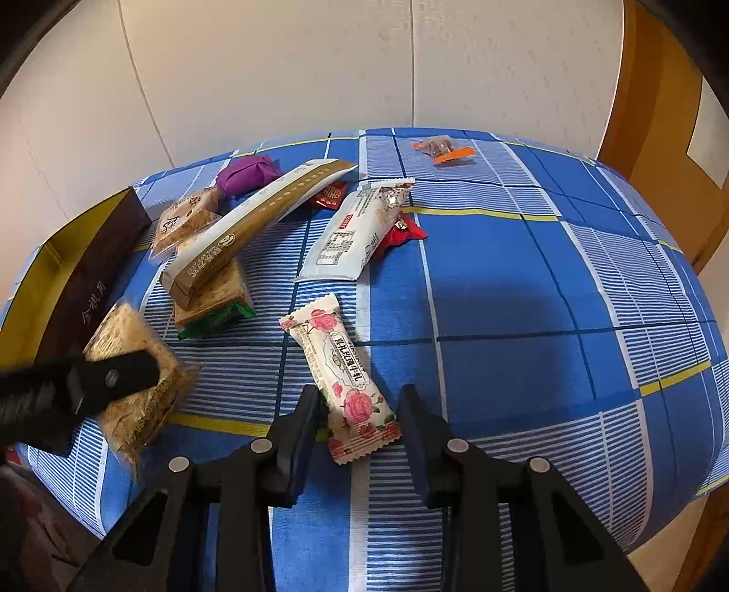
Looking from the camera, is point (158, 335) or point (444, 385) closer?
point (444, 385)

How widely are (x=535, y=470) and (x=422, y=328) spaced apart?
94 mm

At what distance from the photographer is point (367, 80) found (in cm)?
27.2

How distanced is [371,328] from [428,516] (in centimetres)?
9.9

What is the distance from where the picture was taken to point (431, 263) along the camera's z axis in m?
0.17

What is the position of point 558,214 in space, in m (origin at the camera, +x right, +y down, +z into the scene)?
(0.181, -0.093, 0.196)

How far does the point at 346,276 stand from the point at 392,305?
1.25 inches

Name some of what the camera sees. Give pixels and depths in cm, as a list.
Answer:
- blue checked cloth (524, 296): 15.3 cm
- rose-print nougat bar (342, 369): 12.6 cm
- white wrapper (356, 232): 15.8 cm

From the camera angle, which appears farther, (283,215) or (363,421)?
(283,215)

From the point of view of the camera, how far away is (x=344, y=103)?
30.1cm

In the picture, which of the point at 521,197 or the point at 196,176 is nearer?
the point at 521,197

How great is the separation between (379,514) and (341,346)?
8.0cm

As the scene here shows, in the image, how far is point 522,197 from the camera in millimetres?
209

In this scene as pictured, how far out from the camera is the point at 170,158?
0.34 meters

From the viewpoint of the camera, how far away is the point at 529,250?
0.17 metres

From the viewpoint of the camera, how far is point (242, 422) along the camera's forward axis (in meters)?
0.13

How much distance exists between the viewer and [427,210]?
0.657ft

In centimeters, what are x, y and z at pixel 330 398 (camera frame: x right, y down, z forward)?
(-1.3, 3.6, 12.1)
